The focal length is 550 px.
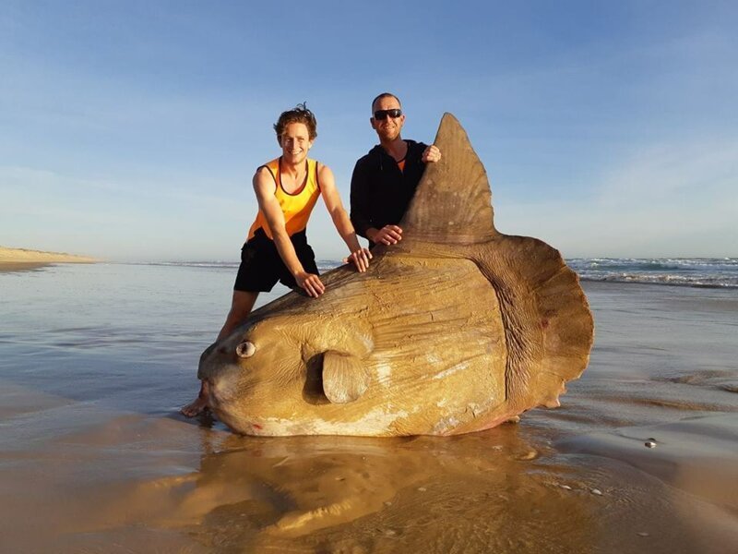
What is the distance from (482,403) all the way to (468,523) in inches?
58.9

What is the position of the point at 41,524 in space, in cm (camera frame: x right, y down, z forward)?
(-129, 97, 218)

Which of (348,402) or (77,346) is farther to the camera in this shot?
(77,346)

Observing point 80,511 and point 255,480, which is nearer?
point 80,511

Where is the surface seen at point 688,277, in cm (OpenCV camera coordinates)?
(1262, 2, 2186)

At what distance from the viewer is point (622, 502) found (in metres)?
2.48

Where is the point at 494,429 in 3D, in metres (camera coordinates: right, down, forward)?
(0.86, 1.05, 3.79)

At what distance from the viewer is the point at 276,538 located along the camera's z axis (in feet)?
6.91

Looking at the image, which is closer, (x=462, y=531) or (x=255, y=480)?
(x=462, y=531)

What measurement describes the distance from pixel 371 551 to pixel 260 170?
3099 millimetres

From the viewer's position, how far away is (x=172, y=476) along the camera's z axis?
2713mm

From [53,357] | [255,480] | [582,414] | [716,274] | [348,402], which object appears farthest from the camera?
[716,274]

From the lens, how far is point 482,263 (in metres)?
4.04

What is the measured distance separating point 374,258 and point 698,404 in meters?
2.74

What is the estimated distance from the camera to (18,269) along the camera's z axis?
27.0 meters

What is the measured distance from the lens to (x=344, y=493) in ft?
8.36

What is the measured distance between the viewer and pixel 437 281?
3.89 meters

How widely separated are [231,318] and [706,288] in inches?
685

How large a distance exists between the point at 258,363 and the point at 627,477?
2118 millimetres

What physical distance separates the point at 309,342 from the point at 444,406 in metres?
0.98

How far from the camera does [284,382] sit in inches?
133

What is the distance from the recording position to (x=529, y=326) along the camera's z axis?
3.90 m

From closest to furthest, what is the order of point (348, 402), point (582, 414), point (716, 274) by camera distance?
1. point (348, 402)
2. point (582, 414)
3. point (716, 274)
